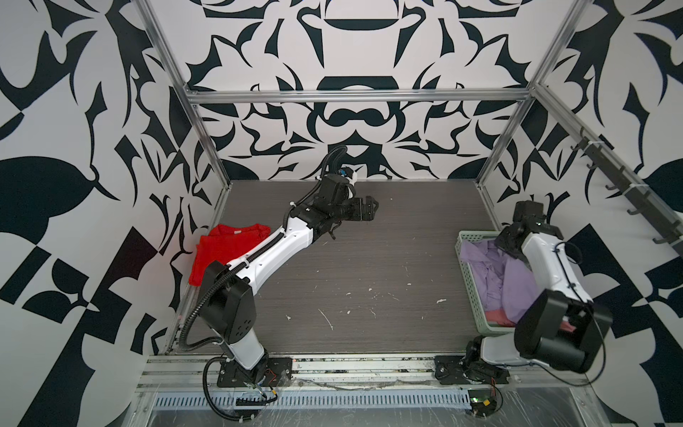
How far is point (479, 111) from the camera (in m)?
1.017
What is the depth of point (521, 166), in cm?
101.0
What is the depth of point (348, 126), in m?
1.072
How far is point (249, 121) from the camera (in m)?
1.045
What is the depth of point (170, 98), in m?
0.890
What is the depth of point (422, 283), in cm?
92.6
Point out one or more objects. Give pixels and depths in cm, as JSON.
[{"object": "aluminium frame back crossbar", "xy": [195, 98], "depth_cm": 95.3}]
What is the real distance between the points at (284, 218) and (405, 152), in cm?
77.4
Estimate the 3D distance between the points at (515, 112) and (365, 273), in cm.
81.6
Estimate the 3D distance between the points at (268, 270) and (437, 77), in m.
0.845
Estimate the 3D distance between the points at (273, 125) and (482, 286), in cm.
93.8
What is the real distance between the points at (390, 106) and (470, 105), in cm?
29.6
